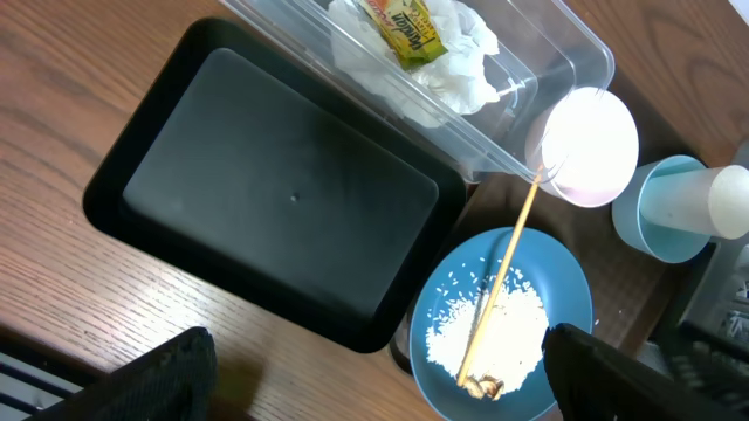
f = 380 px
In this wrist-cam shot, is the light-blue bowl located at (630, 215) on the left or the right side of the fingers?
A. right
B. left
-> A.
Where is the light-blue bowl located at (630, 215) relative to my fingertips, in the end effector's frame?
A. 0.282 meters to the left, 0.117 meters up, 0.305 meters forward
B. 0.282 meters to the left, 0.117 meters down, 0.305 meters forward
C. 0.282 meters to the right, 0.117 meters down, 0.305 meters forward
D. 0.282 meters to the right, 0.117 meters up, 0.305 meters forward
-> C.
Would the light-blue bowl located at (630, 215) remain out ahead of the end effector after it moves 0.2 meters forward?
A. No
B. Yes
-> B.
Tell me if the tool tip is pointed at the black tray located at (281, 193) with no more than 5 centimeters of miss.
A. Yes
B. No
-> B.
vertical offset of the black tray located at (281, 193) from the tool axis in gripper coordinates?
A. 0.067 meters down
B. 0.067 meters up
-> A.
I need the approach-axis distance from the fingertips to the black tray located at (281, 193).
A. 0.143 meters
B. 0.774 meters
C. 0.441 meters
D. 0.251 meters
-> D.
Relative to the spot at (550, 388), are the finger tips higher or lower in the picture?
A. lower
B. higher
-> B.
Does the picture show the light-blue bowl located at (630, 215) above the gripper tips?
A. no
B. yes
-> B.
